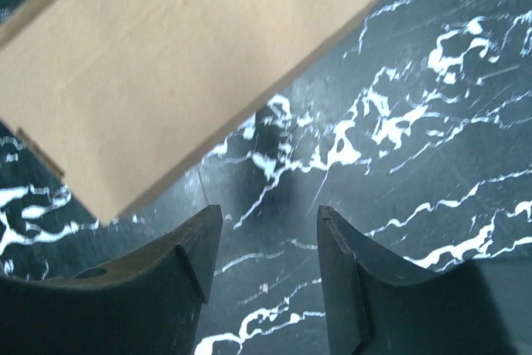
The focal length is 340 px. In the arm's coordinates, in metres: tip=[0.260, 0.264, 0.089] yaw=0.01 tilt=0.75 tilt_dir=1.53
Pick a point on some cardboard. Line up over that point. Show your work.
Cardboard: pixel (123, 70)
Going straight down, the gripper lands at: (266, 185)
Gap right in the image ≈ -0.066 m
Gap up in the image ≈ 0.065 m
Image right, in the arm's axes = (cos(yaw), sin(yaw)) = (cos(0.01), sin(0.01)) = (1.000, 0.010)
Image up, in the arm's axes = (-sin(yaw), cos(yaw)) = (-0.010, 1.000)
Move = gap right × image right + gap up × image up = -0.066 × (1.000, 0.010) + 0.065 × (-0.010, 1.000) = (-0.067, 0.064) m
New position = tip + move = (0.260, 0.264) + (-0.067, 0.064) = (0.193, 0.328) m
Length of the move = √((-0.067)² + 0.064²) = 0.093 m
Lined up to begin with (within 0.02 m)? 0.093 ≥ 0.02, so no
